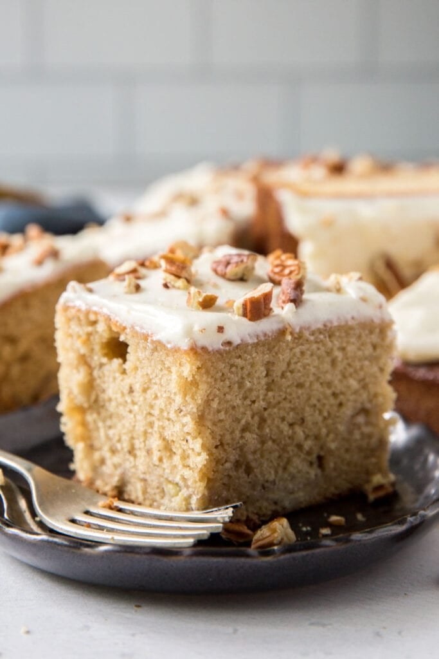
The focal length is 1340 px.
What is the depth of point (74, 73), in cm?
118.8
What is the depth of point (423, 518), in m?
0.385
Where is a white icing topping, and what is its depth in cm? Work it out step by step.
Location: (207, 322)
Edges: (60, 301), (386, 309)
Apparent size = sqrt((386 - 60)^2 + (309 - 301)^2) = 326 px
Actual size ≈ 9.9 cm
Depth = focal length * actual size / apparent size = 1340 * 9.9 / 326 = 40.7 cm
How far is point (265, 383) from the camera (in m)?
0.405
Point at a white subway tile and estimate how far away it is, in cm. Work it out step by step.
Location: (208, 118)
Edges: (137, 118), (277, 118)
Apparent size = 277 - 137 = 140 px
Actual size ≈ 12.7 cm
Depth = focal length * actual size / apparent size = 1340 * 12.7 / 140 = 121.6 cm
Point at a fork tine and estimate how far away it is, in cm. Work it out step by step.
Location: (121, 537)
Edges: (51, 526), (193, 544)
Apparent size = sqrt((193 - 51)^2 + (544 - 526)^2) = 143 px
Actual size ≈ 4.0 cm
Depth = focal length * actual size / apparent size = 1340 * 4.0 / 143 = 37.5 cm
